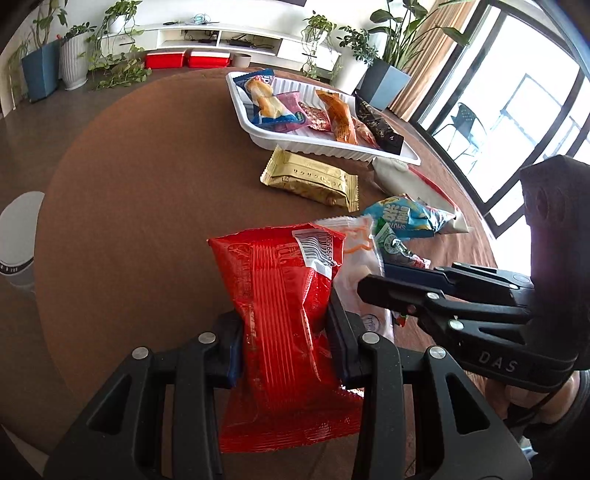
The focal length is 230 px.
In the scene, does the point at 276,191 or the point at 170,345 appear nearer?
the point at 170,345

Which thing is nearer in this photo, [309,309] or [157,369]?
[157,369]

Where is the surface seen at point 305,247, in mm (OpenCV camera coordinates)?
(7, 5, 114)

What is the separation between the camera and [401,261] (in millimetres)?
162

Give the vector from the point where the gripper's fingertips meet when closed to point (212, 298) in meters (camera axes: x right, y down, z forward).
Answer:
(-0.056, 0.008, 0.021)

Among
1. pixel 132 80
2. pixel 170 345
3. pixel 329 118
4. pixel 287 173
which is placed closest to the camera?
pixel 170 345

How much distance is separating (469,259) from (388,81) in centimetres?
270.6

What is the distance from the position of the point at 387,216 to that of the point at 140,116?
1.114 feet

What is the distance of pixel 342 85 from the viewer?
2147 millimetres

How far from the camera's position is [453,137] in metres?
2.313

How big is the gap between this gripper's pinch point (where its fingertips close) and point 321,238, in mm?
39

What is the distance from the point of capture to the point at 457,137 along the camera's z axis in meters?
2.253

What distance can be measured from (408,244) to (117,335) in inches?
11.95

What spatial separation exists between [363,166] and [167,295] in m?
0.298

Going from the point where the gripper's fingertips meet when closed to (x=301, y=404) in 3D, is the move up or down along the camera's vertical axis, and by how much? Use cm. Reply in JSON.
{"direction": "down", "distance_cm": 3.0}

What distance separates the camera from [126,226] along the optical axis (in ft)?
0.507

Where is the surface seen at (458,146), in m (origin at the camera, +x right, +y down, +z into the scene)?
(2.256, -1.242, 2.271)

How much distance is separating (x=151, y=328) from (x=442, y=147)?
3.460 m

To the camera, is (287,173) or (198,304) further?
(287,173)

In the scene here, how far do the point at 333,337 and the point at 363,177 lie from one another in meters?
0.259

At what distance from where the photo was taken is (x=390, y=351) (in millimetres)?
70

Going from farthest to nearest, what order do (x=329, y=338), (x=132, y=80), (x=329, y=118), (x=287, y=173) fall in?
(x=132, y=80), (x=329, y=118), (x=287, y=173), (x=329, y=338)

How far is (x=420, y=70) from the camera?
1988mm

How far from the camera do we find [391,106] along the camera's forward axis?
2.635 metres

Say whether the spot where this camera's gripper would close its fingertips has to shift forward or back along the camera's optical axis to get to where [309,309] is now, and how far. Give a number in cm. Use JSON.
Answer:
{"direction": "back", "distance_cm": 3.6}

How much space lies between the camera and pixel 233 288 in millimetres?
101

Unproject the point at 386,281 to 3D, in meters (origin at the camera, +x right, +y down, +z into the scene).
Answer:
(0.053, 0.024, 0.117)
